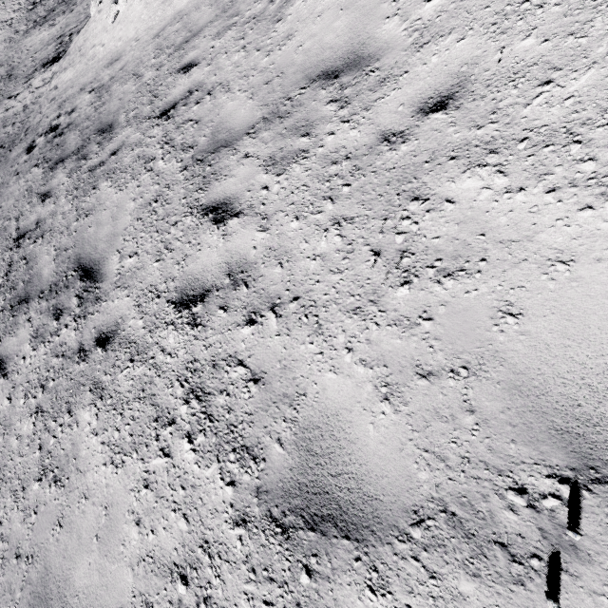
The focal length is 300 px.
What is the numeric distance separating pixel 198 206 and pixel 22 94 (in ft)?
78.4

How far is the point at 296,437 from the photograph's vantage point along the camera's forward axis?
209 centimetres

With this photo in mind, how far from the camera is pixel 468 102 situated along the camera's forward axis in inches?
89.9

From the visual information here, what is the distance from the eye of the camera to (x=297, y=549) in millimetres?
1840

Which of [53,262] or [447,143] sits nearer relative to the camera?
[447,143]

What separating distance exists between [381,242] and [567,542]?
1.90 meters

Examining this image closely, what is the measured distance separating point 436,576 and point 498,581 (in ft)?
0.89

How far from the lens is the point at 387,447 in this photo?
5.95 ft

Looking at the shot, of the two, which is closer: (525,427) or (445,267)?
(525,427)

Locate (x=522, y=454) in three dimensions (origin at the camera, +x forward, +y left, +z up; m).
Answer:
(1.52, -1.10, -0.75)

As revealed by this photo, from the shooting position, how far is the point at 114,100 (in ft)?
23.2

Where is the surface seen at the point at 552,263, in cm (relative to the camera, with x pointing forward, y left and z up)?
(170, -139, 23)

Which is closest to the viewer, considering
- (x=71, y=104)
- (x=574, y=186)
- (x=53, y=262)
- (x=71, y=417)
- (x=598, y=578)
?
(x=598, y=578)

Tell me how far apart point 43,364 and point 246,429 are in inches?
135

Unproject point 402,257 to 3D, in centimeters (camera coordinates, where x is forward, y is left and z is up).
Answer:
(220, -71, 33)

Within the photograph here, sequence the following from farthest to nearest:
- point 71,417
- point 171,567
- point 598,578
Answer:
point 71,417, point 171,567, point 598,578

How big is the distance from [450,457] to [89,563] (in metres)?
3.01

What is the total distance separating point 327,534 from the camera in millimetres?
1797

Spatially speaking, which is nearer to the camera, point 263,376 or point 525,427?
point 525,427

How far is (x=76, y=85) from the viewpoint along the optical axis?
10.2 metres

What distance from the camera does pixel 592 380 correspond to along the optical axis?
4.85 ft

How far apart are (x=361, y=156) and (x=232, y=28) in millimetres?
4569

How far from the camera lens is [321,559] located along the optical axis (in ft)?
5.79
